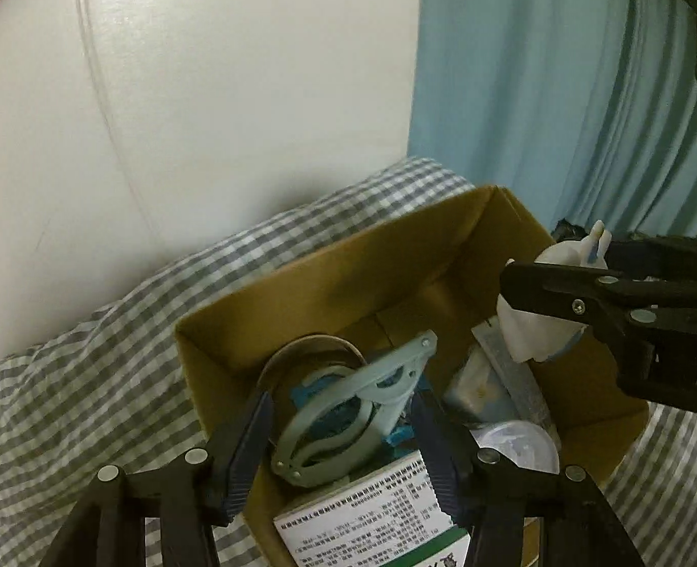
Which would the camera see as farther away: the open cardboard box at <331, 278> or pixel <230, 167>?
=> Pixel <230, 167>
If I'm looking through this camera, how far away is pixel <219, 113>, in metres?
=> 0.255 m
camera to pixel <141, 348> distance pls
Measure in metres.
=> 0.225 m
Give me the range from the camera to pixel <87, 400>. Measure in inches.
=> 7.5 in
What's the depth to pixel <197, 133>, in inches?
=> 10.0 in
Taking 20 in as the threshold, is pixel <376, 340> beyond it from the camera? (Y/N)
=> N
